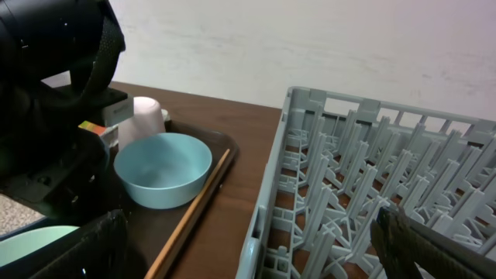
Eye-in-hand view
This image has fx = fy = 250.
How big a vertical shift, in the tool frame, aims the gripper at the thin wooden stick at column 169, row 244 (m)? down by 0.135 meters
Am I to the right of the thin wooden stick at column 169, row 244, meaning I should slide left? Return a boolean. true
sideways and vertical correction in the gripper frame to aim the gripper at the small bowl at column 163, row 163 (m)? left by 0.124 meters, then down by 0.117 meters
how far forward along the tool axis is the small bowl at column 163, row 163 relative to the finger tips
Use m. approx. 0.249 meters
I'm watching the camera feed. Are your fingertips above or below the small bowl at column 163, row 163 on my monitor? below
